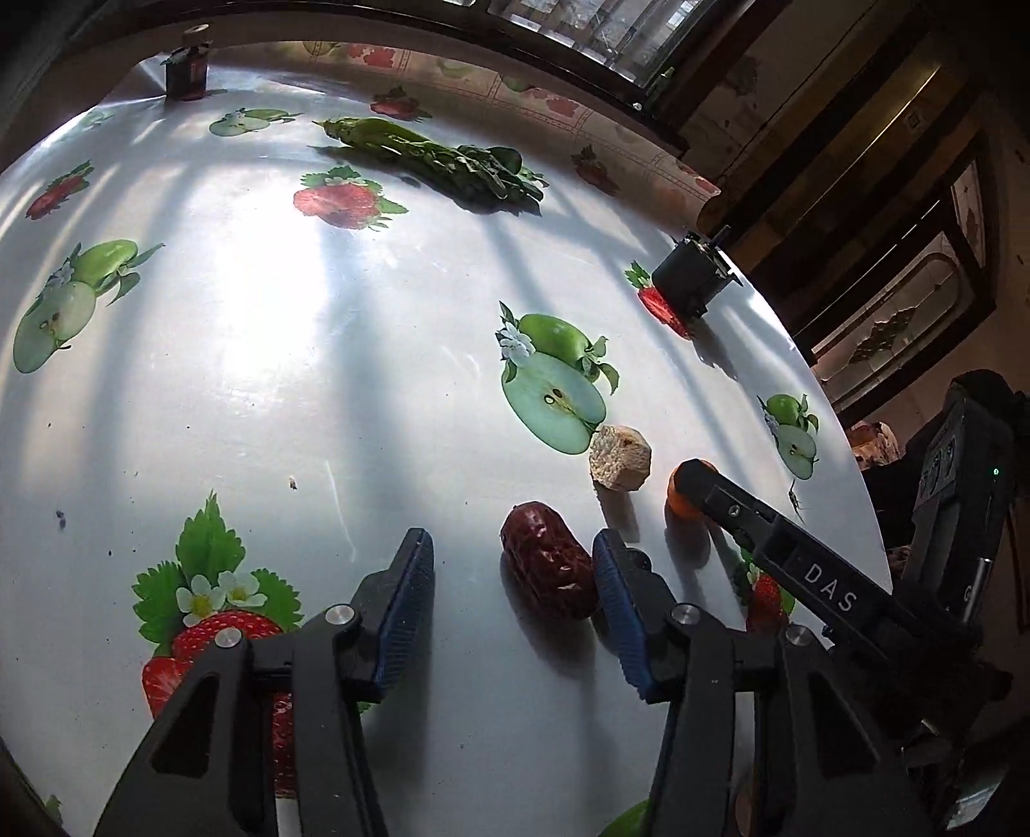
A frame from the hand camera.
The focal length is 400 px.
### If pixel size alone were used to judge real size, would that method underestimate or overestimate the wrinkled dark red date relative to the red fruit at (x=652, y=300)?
overestimate

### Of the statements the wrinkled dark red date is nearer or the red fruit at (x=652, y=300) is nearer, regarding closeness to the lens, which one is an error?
the red fruit is nearer

